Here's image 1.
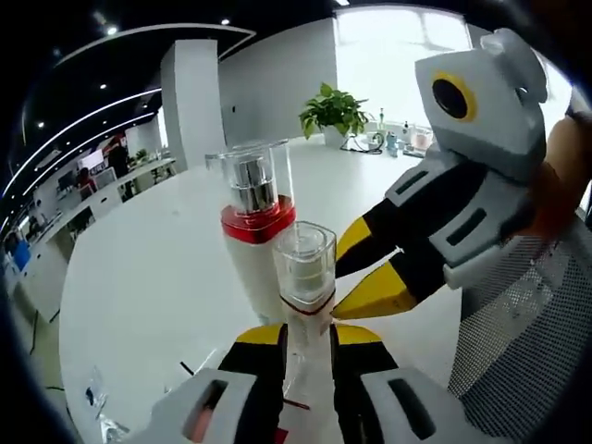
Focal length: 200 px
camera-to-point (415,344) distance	146 mm
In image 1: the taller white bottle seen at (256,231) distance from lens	99 mm
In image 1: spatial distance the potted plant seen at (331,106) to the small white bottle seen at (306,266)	1031 mm
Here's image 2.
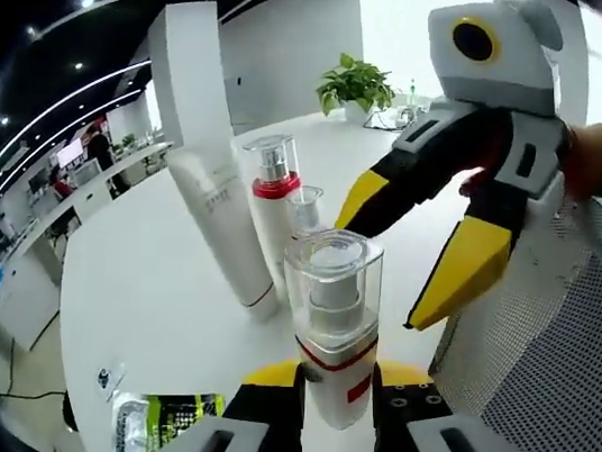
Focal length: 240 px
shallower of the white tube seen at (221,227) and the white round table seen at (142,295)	the white tube
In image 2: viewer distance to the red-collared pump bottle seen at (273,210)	210 mm
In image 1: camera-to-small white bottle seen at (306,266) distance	89 mm
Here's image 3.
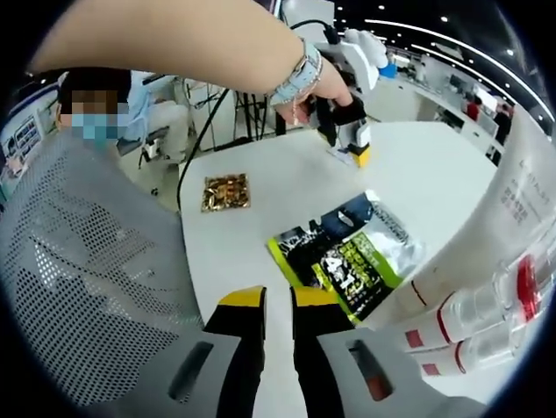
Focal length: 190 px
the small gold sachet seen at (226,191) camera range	238 mm
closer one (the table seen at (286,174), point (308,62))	point (308,62)
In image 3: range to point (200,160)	296 mm
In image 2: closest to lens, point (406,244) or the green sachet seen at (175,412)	the green sachet seen at (175,412)
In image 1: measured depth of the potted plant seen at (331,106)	856 mm
